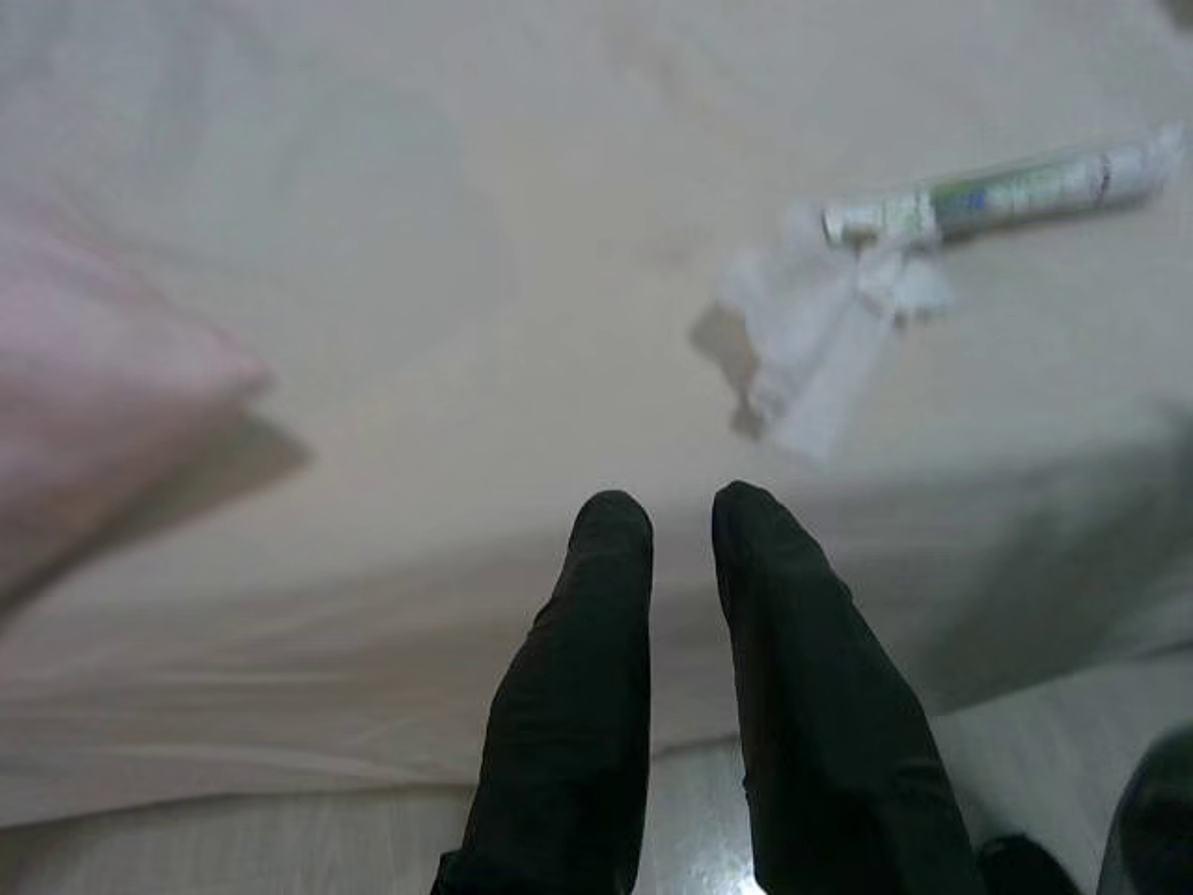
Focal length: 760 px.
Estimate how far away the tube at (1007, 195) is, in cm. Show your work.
Actual size ~ 2.5 cm
Edge pixels: (1002, 171), (1014, 226)
Size in pixels = sqrt((1014 - 1002)**2 + (226 - 171)**2) = 56 px
Depth = focal length * actual size / size in pixels = 760 * 2.5 / 56 = 33.9 cm
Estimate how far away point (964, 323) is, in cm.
30.4
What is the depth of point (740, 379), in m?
0.298
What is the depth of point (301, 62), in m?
0.411
